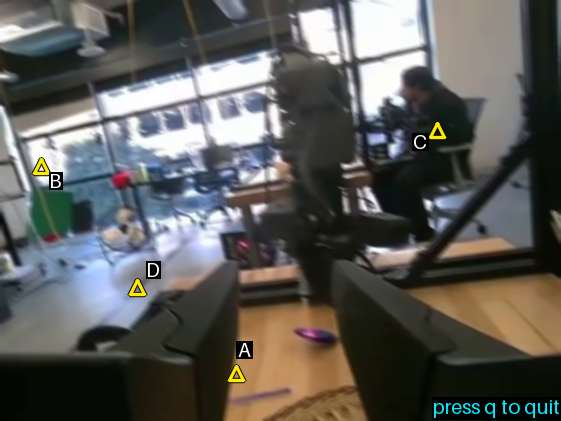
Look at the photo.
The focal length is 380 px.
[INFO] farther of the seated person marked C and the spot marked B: The spot marked B
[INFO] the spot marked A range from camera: 55 cm
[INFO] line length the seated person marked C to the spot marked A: 200 cm
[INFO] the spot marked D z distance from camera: 347 cm
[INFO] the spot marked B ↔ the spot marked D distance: 277 cm
